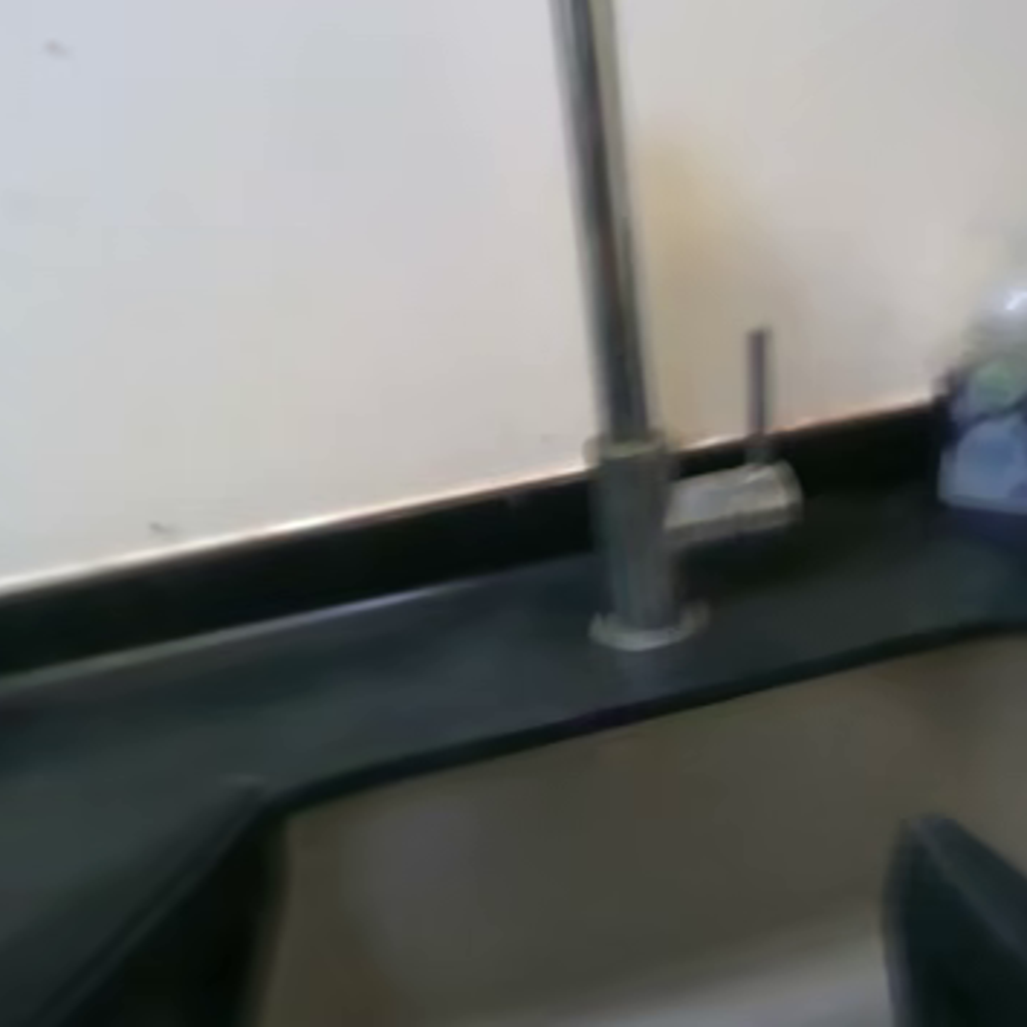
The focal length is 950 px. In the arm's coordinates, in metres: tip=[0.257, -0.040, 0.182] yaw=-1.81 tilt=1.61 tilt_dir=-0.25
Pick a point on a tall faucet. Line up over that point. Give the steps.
Tall faucet: at (617, 365)
Going straight down, the gripper lands: below the image
Offset right in the image ≈ 0.000 m
Offset up in the image ≈ 0.293 m
Image right, in the arm's axes = (cos(yaw), sin(yaw)) = (cos(-1.81), sin(-1.81)) = (-0.237, -0.972)
Image up, in the arm's axes = (-sin(yaw), cos(yaw)) = (0.972, -0.237)
Move = offset right × image right + offset up × image up = 0.000 × (-0.237, -0.972) + 0.293 × (0.972, -0.237) = (0.285, -0.069) m
New position = tip + move = (0.257, -0.040) + (0.285, -0.069) = (0.542, -0.109) m
Length of the move = √(0.285² + (-0.069)²) = 0.293 m
Lined up before the move (within 0.02 m)? 0.293 ≥ 0.02, so no
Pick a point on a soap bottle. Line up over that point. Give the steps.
Soap bottle: at (1019, 418)
Going straight down, the gripper lands: below the image
Offset right in the image ≈ 0.178 m
Offset up in the image ≈ 0.341 m
Image right, in the arm's axes = (cos(yaw), sin(yaw)) = (cos(-1.81), sin(-1.81)) = (-0.237, -0.972)
Image up, in the arm's axes = (-sin(yaw), cos(yaw)) = (0.972, -0.237)
Move = offset right × image right + offset up × image up = 0.178 × (-0.237, -0.972) + 0.341 × (0.972, -0.237) = (0.289, -0.254) m
New position = tip + move = (0.257, -0.040) + (0.289, -0.254) = (0.546, -0.294) m
Length of the move = √(0.289² + (-0.254)²) = 0.385 m
Lined up before the move (within 0.02 m)? 0.385 ≥ 0.02, so no
